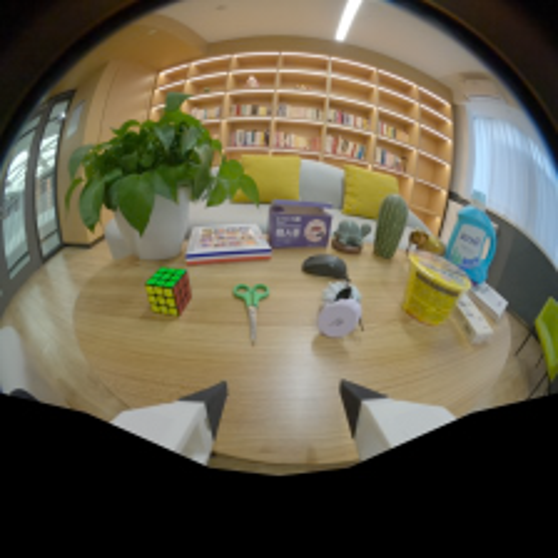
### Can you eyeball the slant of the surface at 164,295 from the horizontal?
87 degrees

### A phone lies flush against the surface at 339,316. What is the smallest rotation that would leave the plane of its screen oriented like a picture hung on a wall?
2 degrees

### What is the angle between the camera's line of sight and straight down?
59 degrees

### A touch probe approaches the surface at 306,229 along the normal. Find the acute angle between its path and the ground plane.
0 degrees

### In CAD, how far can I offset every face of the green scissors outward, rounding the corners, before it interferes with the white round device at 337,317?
0.08 m

